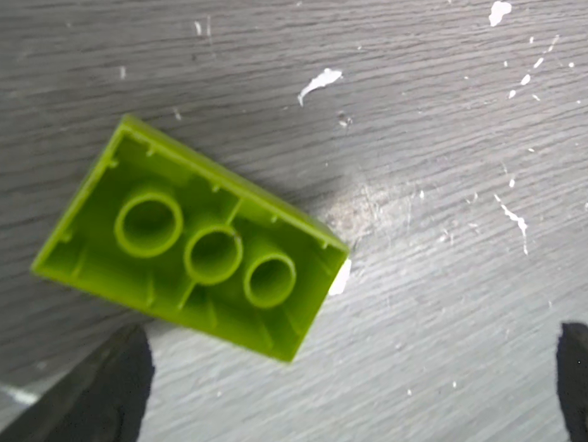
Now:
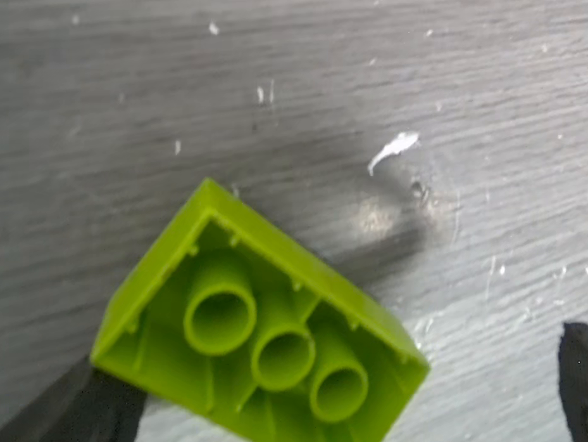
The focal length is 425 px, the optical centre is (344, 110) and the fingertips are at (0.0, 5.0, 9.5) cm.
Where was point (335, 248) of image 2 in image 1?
[271, 169]
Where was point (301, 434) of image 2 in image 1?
[242, 323]
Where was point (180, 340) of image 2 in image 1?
[114, 246]
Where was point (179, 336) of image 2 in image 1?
[113, 243]
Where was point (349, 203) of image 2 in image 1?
[282, 129]
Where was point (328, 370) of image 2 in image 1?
[257, 263]
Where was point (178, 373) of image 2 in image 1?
[119, 277]
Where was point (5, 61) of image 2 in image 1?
out of view
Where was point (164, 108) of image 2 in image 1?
[109, 36]
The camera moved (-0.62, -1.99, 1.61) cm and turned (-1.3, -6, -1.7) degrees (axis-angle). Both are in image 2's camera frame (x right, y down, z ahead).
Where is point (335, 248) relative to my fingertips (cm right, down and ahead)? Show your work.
Match in image 1: (271, 169)
Lens distortion: small
Without the rotation = (271, 169) rotated by (1.3, 6, 1.7) degrees = (315, 157)
Parallax in y = 157 - 248 = -91 px
Pixels from centre = 157 - 110 = 47 px
Depth = (focal length * move down - pixels from centre * move ahead) / parallax = (425 * (-1.99) - 47 * 1.61) / (-91) = (-845.75 - 75.67) / (-91) = -921.42 / (-91) = 10.1 cm
Right of the camera ~ -0.2 cm
Down from the camera ~ 3.1 cm
From the fingertips = (right, down, depth) - fingertips = (-0.2, 3.1, 10.1) - (0.0, 5.0, 9.5) = (-0.2, -1.9, 0.6) cm
If I closed now, would that point be between the fingertips? maybe
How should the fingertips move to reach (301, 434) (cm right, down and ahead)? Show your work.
Match in image 1: (242, 323)
Lens distortion: small
Without the rotation = (242, 323) rotated by (1.3, 6, 1.7) degrees = (283, 305)
Parallax in y = 305 - 434 = -129 px
Pixels from centre = 305 - 110 = 195 px
Depth = (focal length * move down - pixels from centre * move ahead) / parallax = (425 * (-1.99) - 195 * 1.61) / (-129) = (-845.75 - 313.95) / (-129) = -1159.7 / (-129) = 9.0 cm
Right of the camera ~ -0.9 cm
Down from the camera ~ 6.4 cm
From the fingertips = (right, down, depth) - fingertips = (-0.9, 6.4, 9.0) - (0.0, 5.0, 9.5) = (-0.9, 1.4, -0.5) cm
If I closed now, would that point be between the fingertips? yes
